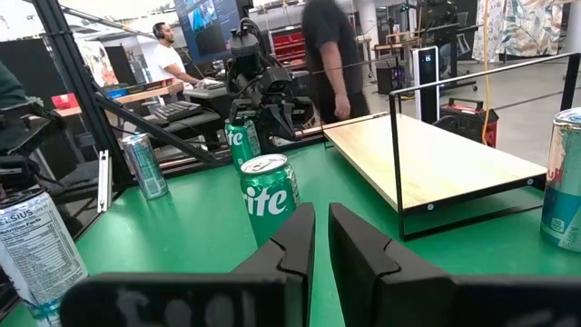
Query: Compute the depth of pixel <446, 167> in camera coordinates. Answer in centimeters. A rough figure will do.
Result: Estimated at 42cm.
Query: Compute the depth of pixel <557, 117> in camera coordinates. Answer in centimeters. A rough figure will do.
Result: Estimated at 27cm.
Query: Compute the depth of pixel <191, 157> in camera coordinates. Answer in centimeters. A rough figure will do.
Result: Estimated at 80cm.
